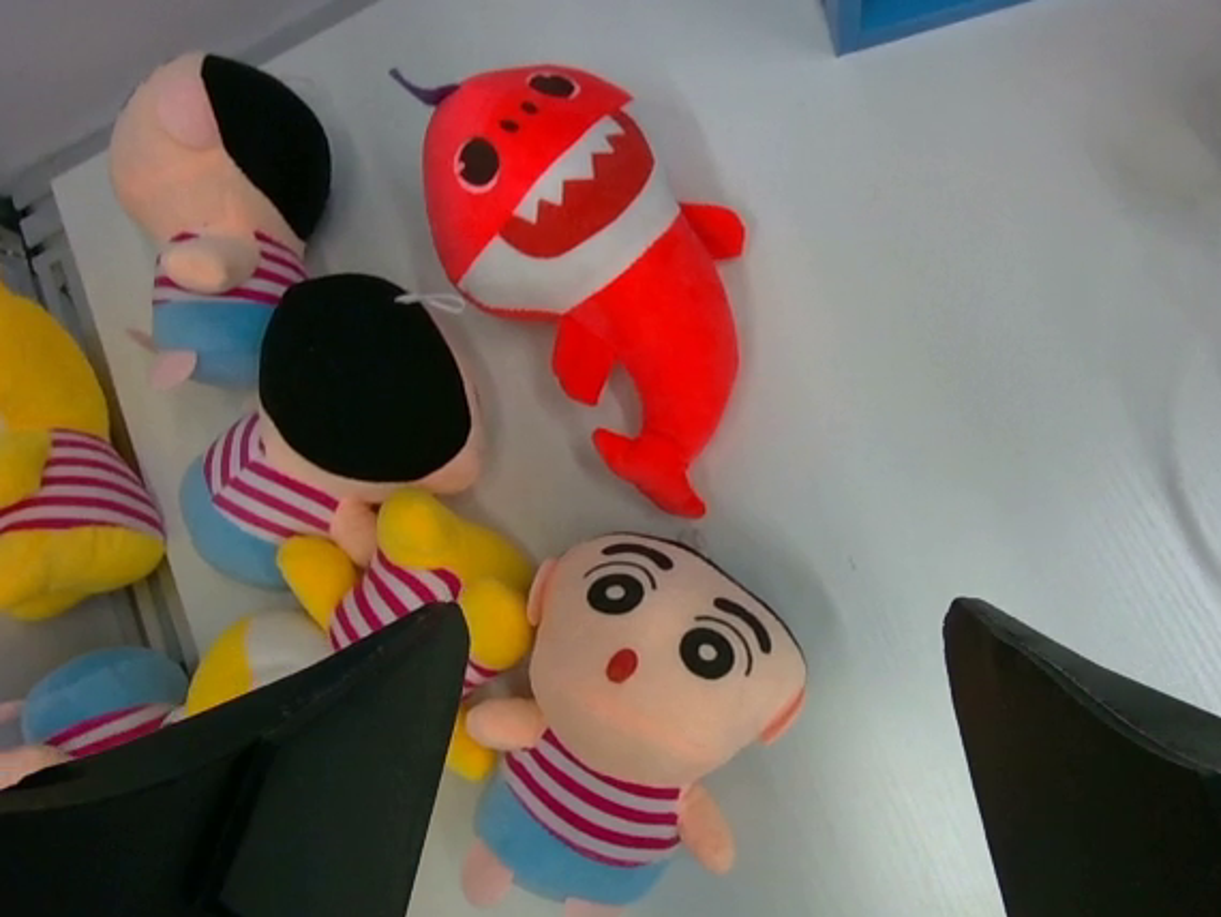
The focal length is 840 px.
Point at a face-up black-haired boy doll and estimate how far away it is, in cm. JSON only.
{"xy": [643, 688], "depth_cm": 33.1}
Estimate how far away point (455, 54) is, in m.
0.490
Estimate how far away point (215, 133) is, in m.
0.390
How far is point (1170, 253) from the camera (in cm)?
41.1
